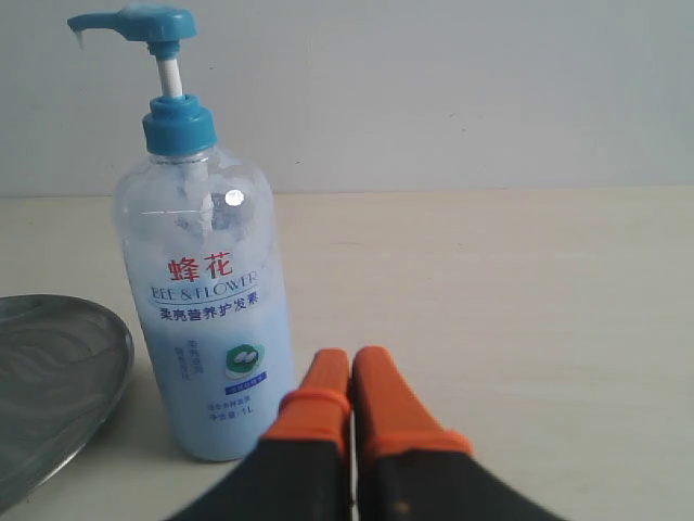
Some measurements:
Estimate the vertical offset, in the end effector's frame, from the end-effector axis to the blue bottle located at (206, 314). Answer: down: 6 cm
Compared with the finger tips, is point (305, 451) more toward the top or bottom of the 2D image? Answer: bottom
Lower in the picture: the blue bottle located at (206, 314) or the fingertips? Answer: the fingertips
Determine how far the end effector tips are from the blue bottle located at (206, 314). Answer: 18 cm
